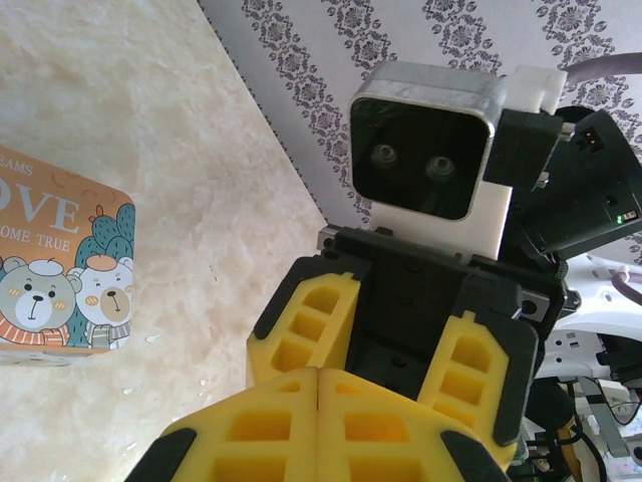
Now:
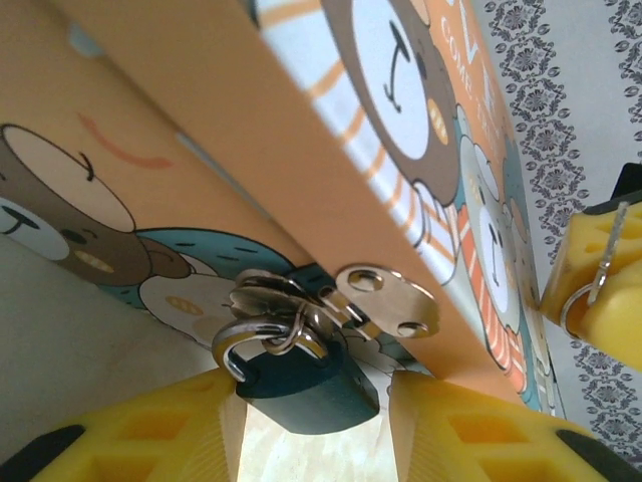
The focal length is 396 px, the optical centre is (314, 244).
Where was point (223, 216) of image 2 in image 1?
out of view
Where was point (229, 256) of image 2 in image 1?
out of view
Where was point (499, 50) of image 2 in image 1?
[271, 58]
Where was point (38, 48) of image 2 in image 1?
out of view
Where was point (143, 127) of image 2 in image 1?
out of view
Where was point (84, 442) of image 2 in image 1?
on the gripper
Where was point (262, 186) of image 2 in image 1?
out of view
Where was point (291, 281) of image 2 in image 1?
out of view
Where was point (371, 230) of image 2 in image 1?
out of view
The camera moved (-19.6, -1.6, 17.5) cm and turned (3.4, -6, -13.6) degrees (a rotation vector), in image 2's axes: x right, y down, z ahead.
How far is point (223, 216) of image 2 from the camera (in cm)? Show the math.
Match in image 1: out of view, so can't triangulate
Depth ≈ 5.6 cm
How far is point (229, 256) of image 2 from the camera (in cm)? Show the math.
Match in image 1: out of view, so can't triangulate
Depth ≈ 6.5 cm
